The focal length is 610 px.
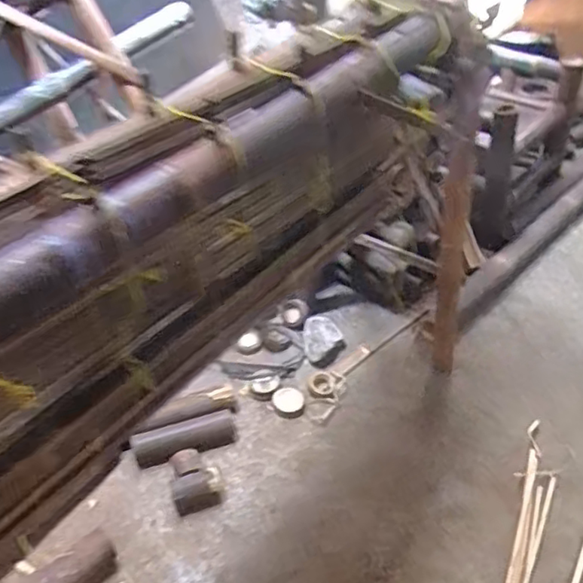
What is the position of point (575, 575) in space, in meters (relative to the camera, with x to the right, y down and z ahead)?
(0.605, 0.605, 1.292)

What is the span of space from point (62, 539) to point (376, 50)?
1.186 meters

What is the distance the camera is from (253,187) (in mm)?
986

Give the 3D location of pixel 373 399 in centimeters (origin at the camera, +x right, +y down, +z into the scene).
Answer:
(22.0, 29.1, 163.6)

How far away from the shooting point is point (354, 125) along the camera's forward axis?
3.381 feet

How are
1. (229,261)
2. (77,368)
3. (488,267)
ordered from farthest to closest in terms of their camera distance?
(488,267) > (229,261) > (77,368)

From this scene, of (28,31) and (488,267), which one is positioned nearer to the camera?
(28,31)

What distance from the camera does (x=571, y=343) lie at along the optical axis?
180.4 centimetres

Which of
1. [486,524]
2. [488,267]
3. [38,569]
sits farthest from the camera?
[488,267]

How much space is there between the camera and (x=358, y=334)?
1.777 m

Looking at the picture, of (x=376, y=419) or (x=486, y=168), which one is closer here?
(x=376, y=419)

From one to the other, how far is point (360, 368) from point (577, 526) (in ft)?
2.113

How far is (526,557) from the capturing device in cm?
132.5

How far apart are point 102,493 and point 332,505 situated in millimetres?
540

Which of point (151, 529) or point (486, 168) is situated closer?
point (151, 529)

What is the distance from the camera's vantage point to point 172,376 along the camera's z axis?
0.951m

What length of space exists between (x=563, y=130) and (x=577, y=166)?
258mm

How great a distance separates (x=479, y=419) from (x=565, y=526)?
12.27 inches

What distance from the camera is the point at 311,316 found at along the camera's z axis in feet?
5.889

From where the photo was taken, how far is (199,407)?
1544 millimetres

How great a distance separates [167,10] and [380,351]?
3.549ft

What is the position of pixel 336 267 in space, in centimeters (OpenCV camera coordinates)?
(13.4, -7.3, 182.2)

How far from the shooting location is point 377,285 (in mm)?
1808
